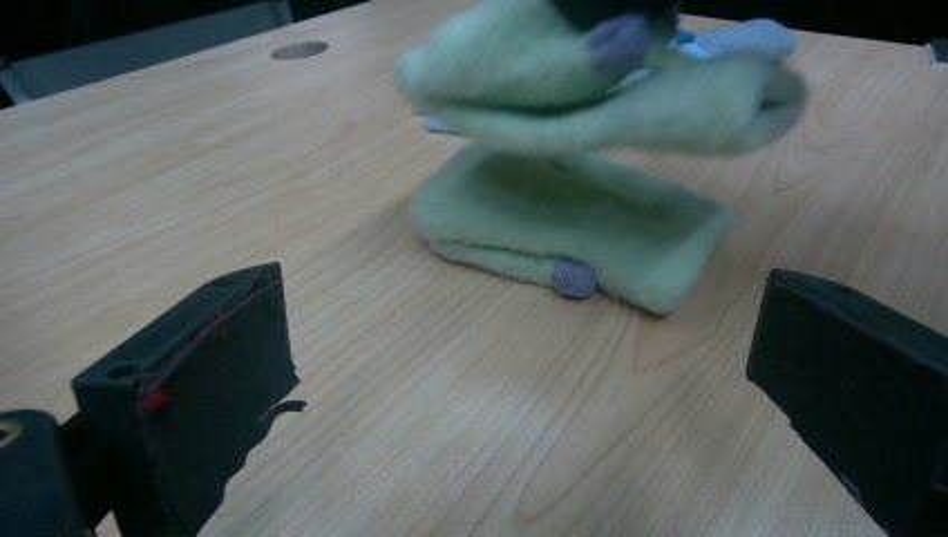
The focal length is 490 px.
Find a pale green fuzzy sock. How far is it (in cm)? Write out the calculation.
Position in the image: (515, 213)
Endpoints: (425, 185), (707, 255)
Apparent size = √((707 − 425)² + (255 − 185)²) = 291 px
Physical size ≈ 10.9 cm
Depth = focal length × physical size / apparent size = 490 × 10.9 / 291 = 18.4 cm
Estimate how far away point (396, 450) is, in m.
0.135
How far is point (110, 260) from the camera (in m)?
0.211
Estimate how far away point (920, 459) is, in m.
0.062
